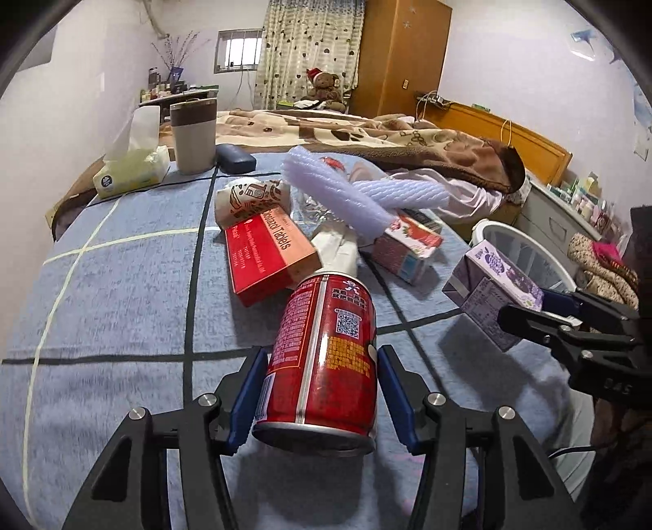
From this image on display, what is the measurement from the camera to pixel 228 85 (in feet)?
6.134

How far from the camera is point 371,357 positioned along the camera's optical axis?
0.344ft

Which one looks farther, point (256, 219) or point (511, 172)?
point (511, 172)

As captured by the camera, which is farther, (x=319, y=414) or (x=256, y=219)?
(x=256, y=219)

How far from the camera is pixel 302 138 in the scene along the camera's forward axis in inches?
33.48

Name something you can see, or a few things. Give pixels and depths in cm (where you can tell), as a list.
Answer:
- blue checked tabletop (122, 294): 17.0 cm
- red tablet box (265, 253): 17.4 cm
- dark glasses case (235, 159)
- red drink can (326, 347): 9.7 cm
- strawberry carton (407, 244): 22.0 cm
- tissue box (130, 171): 29.4 cm

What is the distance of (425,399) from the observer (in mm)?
76

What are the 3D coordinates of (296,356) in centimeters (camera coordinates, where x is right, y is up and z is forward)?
(-1.1, -2.8, 9.6)

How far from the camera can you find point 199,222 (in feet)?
0.845

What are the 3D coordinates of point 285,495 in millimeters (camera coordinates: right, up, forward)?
(-20, -108, 94)

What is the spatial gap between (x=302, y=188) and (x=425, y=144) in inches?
41.90

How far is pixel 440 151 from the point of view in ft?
2.612

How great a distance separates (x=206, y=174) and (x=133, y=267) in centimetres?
24.0

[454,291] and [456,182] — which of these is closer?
[454,291]

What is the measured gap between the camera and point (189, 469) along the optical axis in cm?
4.4

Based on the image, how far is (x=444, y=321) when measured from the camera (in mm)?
197

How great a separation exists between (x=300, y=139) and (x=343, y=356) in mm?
897

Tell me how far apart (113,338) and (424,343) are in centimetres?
24.3
